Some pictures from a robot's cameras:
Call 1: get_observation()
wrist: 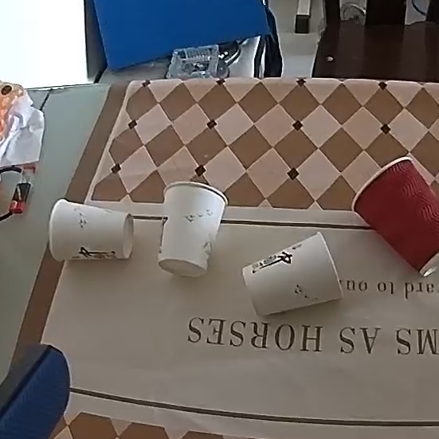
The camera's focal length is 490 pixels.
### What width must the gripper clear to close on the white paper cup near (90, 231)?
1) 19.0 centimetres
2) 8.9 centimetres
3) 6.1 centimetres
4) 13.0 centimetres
3

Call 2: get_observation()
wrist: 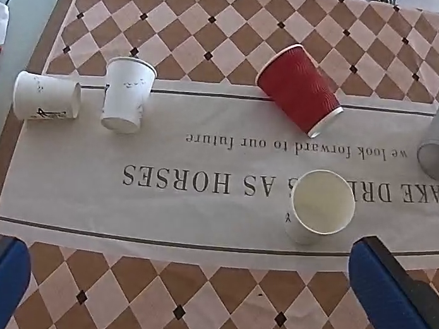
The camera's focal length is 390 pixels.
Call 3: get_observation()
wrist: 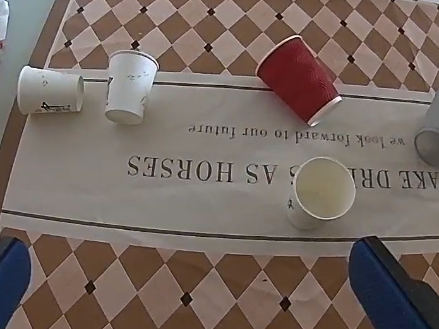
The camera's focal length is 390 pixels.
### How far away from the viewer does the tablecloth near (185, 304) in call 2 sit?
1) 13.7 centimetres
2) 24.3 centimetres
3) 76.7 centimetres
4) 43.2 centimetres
4

